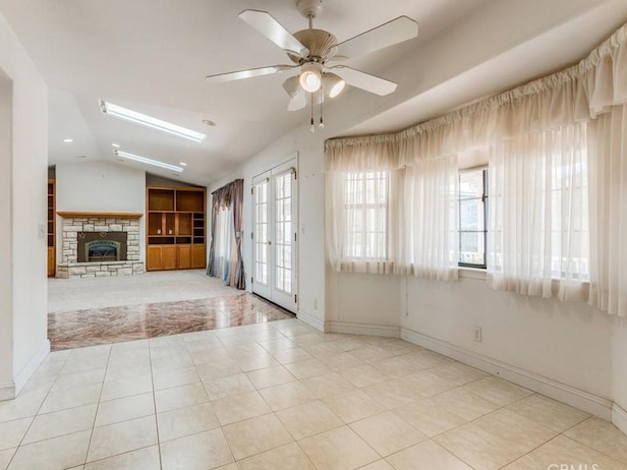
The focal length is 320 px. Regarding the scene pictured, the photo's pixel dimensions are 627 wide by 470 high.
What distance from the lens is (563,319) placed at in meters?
2.24

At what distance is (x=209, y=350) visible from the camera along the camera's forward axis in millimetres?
3248

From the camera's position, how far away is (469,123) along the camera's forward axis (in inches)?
106

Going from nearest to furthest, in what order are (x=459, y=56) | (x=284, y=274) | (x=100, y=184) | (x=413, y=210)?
(x=459, y=56)
(x=413, y=210)
(x=284, y=274)
(x=100, y=184)

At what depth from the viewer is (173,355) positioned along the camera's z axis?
3114mm

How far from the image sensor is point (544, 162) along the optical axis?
7.47 feet

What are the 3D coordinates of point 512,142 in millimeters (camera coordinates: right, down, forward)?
(1499, -694, 2445)

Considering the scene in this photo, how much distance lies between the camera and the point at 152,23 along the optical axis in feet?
7.08

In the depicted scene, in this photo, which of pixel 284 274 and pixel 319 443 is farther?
pixel 284 274

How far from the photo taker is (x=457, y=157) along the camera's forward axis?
292cm

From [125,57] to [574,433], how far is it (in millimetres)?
4029

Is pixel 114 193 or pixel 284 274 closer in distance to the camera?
pixel 284 274

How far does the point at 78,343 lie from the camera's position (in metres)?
3.46

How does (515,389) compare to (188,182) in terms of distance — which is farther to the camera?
(188,182)

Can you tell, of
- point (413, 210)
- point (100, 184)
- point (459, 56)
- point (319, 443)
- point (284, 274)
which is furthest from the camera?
point (100, 184)

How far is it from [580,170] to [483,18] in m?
1.15

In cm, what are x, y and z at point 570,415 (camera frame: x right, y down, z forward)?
(163, 115, 206)

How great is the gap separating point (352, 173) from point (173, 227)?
8391mm

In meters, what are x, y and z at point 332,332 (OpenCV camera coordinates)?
(0.22, 1.14, 3.79)

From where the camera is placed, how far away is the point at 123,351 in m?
3.23

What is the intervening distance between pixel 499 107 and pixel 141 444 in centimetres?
325

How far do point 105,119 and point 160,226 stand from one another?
525 centimetres

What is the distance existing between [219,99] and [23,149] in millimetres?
1719
